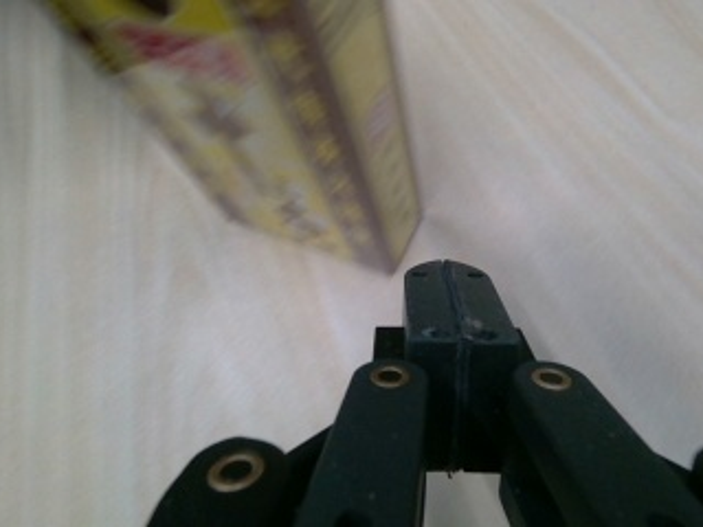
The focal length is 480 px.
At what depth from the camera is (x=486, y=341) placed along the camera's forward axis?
0.229 ft

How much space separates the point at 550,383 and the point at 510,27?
156 mm

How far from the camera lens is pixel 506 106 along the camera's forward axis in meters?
0.158

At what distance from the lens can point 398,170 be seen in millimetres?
117

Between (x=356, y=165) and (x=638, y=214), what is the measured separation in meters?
0.086

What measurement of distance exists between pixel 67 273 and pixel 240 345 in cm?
6.8

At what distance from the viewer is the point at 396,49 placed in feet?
0.598

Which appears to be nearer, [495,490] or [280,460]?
[280,460]

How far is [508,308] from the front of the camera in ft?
0.406

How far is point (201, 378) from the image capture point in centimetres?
13.2

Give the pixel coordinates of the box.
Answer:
[282, 132]

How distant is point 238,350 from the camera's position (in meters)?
0.134

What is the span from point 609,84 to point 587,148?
30mm

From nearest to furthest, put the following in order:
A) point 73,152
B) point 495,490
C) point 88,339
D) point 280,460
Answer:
point 280,460 → point 495,490 → point 88,339 → point 73,152

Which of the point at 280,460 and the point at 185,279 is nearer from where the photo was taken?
the point at 280,460

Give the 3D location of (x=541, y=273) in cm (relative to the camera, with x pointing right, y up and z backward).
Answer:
(5.2, -0.3, -12.6)

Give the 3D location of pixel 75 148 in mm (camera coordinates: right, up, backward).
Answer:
(-103, 44, -189)

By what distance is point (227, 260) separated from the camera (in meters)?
0.150
